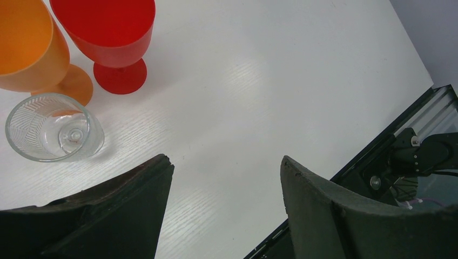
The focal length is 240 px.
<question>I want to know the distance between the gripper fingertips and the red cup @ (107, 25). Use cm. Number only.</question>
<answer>17.3</answer>
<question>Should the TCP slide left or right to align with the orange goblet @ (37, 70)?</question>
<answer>left</answer>
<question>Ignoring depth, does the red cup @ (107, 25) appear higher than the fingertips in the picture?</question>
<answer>yes</answer>
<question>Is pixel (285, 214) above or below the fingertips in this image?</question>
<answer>below</answer>
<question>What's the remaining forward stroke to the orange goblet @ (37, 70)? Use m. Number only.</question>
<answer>0.076</answer>
